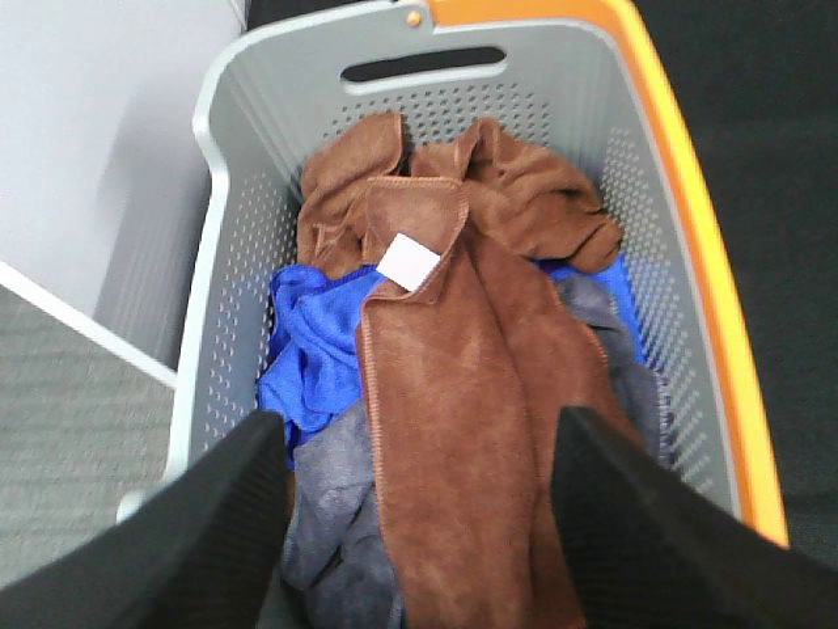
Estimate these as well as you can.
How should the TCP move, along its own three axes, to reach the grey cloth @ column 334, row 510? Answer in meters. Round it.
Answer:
left by 0.04 metres, down by 0.18 metres and forward by 0.20 metres
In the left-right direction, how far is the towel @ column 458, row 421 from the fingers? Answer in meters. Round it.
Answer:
right by 0.03 metres
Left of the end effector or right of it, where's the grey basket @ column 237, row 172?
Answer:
left
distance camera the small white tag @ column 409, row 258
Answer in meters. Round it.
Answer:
0.38 metres
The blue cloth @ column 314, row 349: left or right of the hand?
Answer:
left
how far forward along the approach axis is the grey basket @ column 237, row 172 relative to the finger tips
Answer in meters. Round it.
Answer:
0.31 metres
